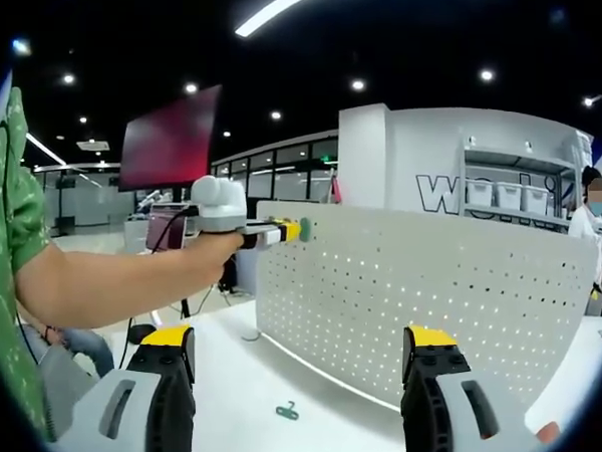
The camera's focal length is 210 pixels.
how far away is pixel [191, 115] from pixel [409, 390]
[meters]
Around 0.823 meters.
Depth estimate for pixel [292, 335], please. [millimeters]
454 millimeters, roughly.
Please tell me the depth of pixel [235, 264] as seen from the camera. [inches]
That's 102.1 inches.
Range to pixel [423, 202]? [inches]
The camera is 90.8 inches from pixel [423, 202].
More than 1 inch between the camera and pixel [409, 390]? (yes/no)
Yes
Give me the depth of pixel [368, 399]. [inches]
It's roughly 12.0 inches from the lens.
